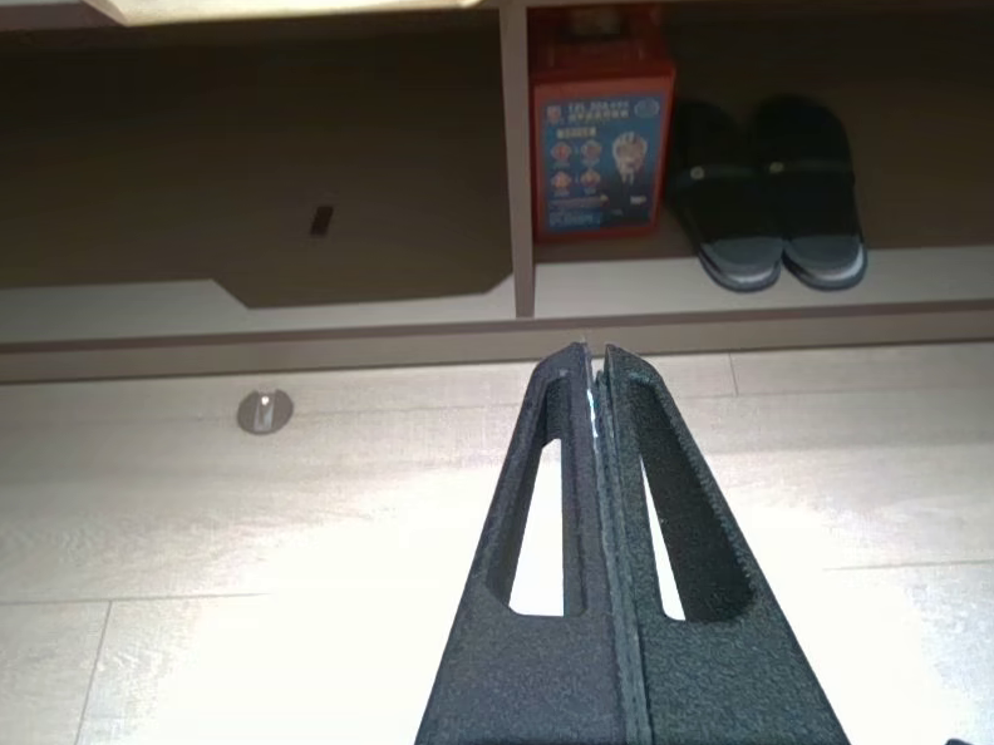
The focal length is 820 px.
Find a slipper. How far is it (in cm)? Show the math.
Pixel: (801, 142)
Endpoints: (766, 201), (853, 184)
Size in pixels = √((853 - 766)² + (201 - 184)²) = 89 px
Actual size ≈ 9.7 cm
Depth = focal length · actual size / size in pixels = 820 · 9.7 / 89 = 89.4 cm
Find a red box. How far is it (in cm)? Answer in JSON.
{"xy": [600, 60], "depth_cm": 73.4}
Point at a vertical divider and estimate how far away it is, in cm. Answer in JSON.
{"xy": [511, 13], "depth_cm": 55.7}
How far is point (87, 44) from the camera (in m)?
1.053
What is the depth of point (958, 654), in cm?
70.3
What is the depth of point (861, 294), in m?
0.825
